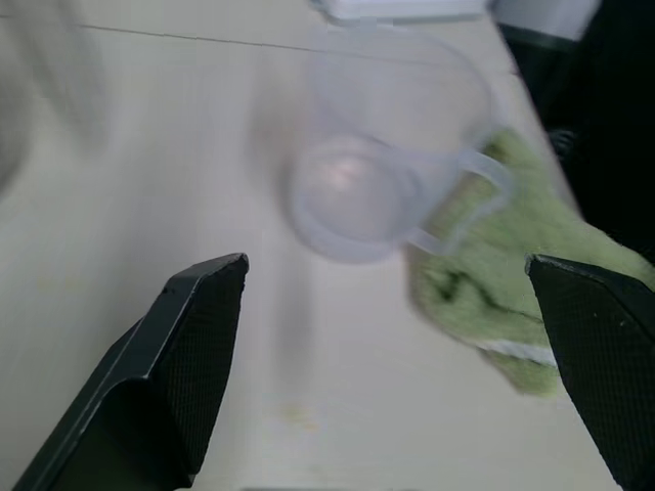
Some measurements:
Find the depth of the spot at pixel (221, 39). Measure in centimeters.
34.8
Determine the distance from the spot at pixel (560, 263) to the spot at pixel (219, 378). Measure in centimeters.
7.7
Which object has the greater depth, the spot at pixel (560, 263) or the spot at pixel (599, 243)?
spot at pixel (599, 243)
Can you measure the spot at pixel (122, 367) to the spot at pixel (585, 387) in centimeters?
8.3
